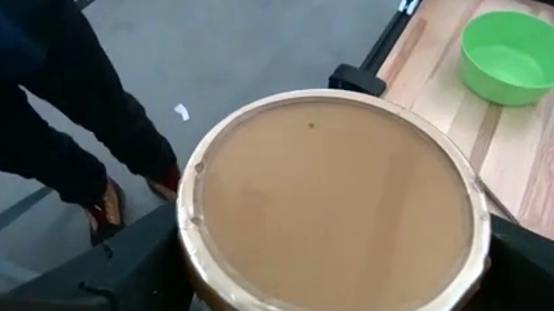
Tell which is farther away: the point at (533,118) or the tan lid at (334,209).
the point at (533,118)

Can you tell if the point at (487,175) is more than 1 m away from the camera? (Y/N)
N

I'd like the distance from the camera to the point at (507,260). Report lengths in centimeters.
7.5 cm

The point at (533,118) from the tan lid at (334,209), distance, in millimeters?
464 mm

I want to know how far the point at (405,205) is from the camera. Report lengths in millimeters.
81 mm

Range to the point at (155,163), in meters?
1.178 m

